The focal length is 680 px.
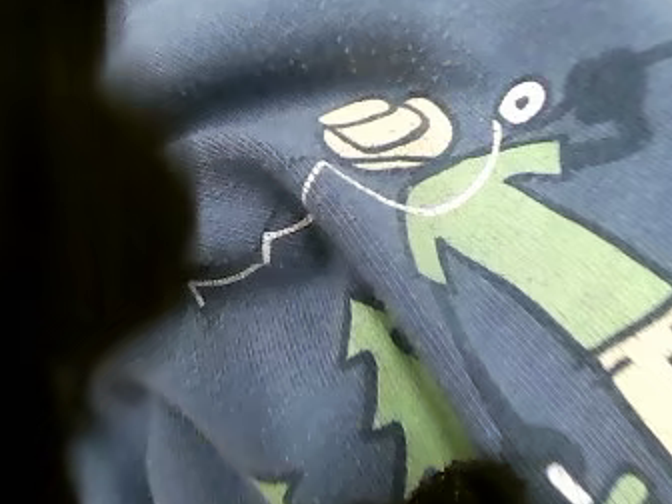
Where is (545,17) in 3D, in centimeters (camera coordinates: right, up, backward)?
(3.4, 3.8, -11.0)

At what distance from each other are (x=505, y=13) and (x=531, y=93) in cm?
1.5

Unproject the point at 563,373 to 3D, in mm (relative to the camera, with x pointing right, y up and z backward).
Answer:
(33, -18, -98)

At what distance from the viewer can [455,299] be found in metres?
0.103

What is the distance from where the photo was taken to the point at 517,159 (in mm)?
106

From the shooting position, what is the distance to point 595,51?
4.23 inches

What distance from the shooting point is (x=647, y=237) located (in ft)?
0.327

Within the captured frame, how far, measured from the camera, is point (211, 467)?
122 millimetres

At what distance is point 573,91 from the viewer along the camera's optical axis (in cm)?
10.7

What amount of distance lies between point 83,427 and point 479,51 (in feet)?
0.354

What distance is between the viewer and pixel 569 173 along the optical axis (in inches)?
4.09

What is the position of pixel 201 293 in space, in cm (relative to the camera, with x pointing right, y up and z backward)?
(-2.4, -0.7, -12.0)

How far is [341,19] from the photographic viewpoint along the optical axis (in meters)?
0.119

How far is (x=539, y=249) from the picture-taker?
0.335ft
